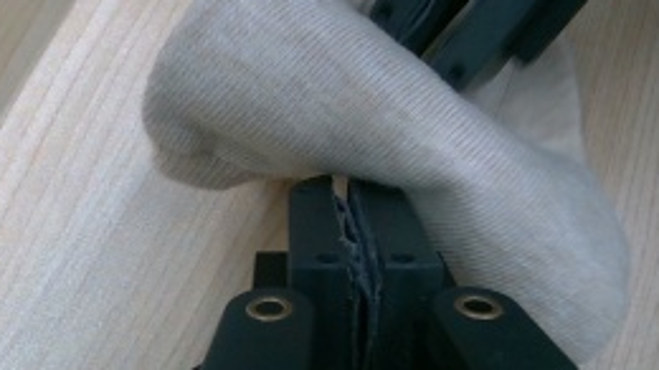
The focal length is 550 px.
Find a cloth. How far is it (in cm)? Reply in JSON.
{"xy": [287, 97], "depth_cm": 8.4}
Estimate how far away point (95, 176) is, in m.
0.14
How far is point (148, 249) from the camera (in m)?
0.13
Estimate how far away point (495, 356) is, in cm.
6.2
